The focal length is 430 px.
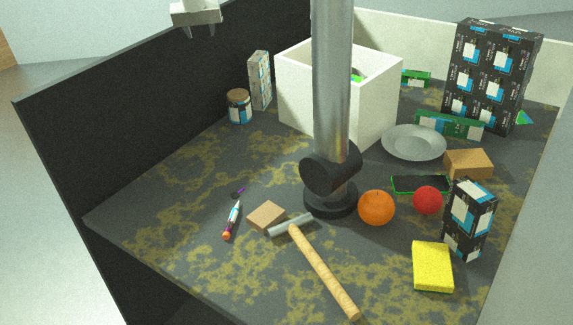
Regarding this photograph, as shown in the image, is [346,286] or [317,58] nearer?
[317,58]

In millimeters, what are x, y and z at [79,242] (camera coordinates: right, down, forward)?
(-899, 345, 1870)

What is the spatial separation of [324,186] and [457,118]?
0.53 meters

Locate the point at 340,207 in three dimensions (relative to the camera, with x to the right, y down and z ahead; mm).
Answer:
(126, 104, 1000)

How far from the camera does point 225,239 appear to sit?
3.235ft

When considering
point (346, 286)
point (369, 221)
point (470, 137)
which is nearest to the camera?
point (346, 286)

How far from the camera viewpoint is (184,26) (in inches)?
42.07

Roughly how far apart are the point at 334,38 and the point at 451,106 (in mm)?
684

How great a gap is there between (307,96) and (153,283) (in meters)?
0.79

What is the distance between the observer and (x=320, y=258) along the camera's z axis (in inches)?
35.51

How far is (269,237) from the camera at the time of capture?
38.51 inches

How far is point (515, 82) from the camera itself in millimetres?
1134

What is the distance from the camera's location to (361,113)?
1124mm

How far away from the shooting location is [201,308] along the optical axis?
5.178ft

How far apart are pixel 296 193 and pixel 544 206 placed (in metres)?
1.36

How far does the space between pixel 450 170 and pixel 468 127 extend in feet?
0.59

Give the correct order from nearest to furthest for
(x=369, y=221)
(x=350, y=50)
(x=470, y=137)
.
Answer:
1. (x=350, y=50)
2. (x=369, y=221)
3. (x=470, y=137)

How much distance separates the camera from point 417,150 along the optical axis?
120.3cm

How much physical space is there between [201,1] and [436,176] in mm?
725

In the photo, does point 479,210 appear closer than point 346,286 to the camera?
Yes

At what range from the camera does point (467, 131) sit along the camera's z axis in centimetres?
121.7

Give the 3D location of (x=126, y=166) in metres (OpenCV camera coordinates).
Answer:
(-0.432, 0.012, 1.165)
